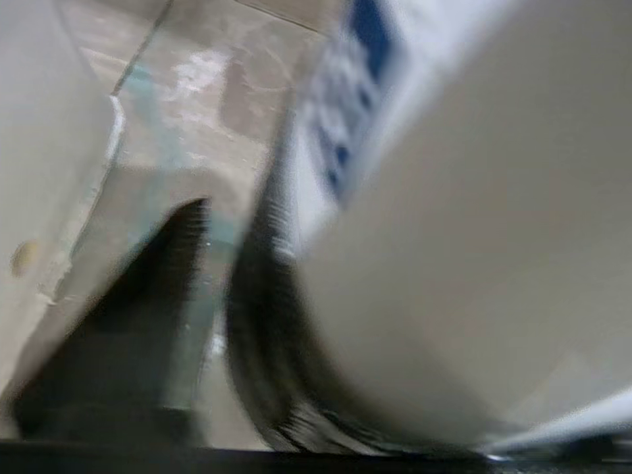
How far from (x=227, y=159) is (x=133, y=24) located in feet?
0.458

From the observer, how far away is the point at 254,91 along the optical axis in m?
0.329

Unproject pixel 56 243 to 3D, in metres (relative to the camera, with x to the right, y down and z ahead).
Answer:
(-0.142, 0.004, 0.224)

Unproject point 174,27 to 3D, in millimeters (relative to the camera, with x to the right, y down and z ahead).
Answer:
(-114, -168, 332)

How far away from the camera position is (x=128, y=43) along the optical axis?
31.1 cm

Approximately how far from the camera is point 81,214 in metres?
0.241

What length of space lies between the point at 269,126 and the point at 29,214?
178 mm

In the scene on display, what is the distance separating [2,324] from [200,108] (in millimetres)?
190

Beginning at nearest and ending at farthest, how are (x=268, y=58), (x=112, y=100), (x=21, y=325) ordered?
(x=21, y=325) → (x=112, y=100) → (x=268, y=58)

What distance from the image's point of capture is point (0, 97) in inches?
6.15

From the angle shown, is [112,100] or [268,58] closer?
[112,100]

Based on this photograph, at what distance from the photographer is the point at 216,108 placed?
0.311m

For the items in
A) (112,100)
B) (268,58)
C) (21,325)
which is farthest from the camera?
(268,58)

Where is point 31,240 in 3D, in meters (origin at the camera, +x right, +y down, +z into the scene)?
(-0.139, 0.002, 0.198)

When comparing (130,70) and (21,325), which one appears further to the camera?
(130,70)

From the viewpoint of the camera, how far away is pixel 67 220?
0.231 m

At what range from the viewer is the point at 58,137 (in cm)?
20.5

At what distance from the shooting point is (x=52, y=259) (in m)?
0.221

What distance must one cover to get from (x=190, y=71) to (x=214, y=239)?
0.143 meters

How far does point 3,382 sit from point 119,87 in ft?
0.662

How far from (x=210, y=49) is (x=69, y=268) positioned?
0.205m

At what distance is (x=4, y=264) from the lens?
181 mm

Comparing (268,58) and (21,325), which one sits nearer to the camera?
(21,325)
